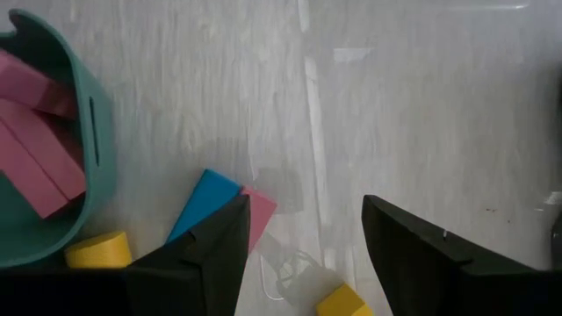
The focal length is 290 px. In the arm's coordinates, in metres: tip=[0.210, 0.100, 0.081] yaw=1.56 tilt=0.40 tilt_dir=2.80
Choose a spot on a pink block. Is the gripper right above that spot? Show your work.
Pink block: pixel (257, 211)
Where the gripper would land: (278, 186)
Offset right in the picture ≈ -0.015 m
Offset up in the picture ≈ -0.015 m
Picture right, in the arm's axes = (cos(yaw), sin(yaw)) = (cos(1.56), sin(1.56)) = (0.011, 1.000)
Picture up, in the arm's axes = (-sin(yaw), cos(yaw)) = (-1.000, 0.011)
Move = offset right × picture right + offset up × picture up = -0.015 × (0.011, 1.000) + (-0.015) × (-1.000, 0.011) = (0.015, -0.015) m
New position = tip + move = (0.210, 0.100) + (0.015, -0.015) = (0.225, 0.085) m
Length of the move = √(0.015² + (-0.015)²) = 0.021 m
Lined up (within 0.02 m)? 0.021 ≥ 0.02, so no
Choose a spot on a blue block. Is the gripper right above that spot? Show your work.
Blue block: pixel (202, 204)
Where the gripper would land: (278, 186)
Offset right in the picture ≈ -0.050 m
Offset up in the picture ≈ -0.010 m
Picture right, in the arm's axes = (cos(yaw), sin(yaw)) = (cos(1.56), sin(1.56)) = (0.011, 1.000)
Picture up, in the arm's axes = (-sin(yaw), cos(yaw)) = (-1.000, 0.011)
Move = offset right × picture right + offset up × picture up = -0.050 × (0.011, 1.000) + (-0.010) × (-1.000, 0.011) = (0.009, -0.050) m
New position = tip + move = (0.210, 0.100) + (0.009, -0.050) = (0.219, 0.050) m
Length of the move = √(0.009² + (-0.050)²) = 0.051 m
Lined up (within 0.02 m)? 0.051 ≥ 0.02, so no
